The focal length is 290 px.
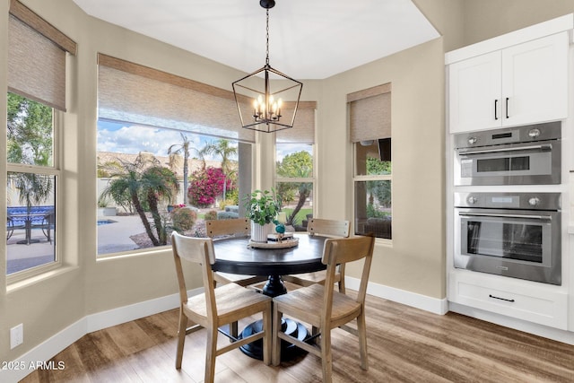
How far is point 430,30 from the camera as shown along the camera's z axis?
2709mm

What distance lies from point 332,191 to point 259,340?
2054mm

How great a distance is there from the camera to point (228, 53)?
3.12 meters

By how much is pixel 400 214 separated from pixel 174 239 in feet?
7.67

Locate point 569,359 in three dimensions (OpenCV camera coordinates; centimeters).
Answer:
(200, 119, 206)

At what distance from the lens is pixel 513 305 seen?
8.09ft

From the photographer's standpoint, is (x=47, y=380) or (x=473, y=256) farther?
(x=473, y=256)

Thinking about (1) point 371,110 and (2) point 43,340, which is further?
(1) point 371,110

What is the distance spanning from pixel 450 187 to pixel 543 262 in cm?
91

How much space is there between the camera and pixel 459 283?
2.77 m

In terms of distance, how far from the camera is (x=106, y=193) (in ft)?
8.80

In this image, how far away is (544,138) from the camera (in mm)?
2342

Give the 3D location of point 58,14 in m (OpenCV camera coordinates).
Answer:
(-1.67, -1.29, 2.13)

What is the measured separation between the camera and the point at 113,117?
2.61m

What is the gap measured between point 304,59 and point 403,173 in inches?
66.1

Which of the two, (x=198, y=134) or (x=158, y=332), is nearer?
(x=158, y=332)

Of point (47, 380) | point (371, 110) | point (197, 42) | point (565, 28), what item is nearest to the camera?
point (47, 380)

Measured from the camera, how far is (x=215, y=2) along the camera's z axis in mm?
2309

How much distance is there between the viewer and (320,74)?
3.68m

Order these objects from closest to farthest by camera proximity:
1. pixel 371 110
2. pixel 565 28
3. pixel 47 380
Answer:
pixel 47 380, pixel 565 28, pixel 371 110

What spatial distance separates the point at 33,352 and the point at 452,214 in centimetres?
351

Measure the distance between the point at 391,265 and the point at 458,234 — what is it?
30.0 inches

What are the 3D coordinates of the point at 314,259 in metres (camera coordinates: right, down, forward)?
(0.17, 0.42, 1.80)
